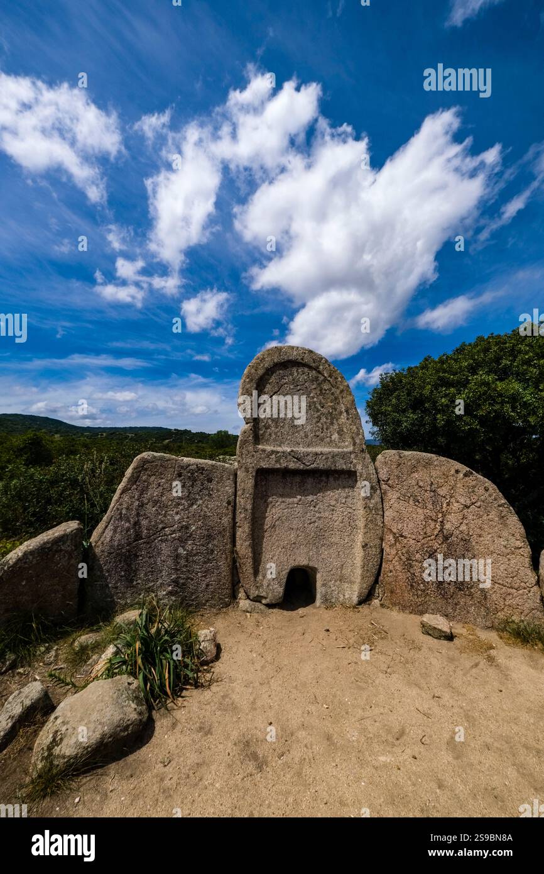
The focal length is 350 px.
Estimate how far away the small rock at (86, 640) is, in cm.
425.0
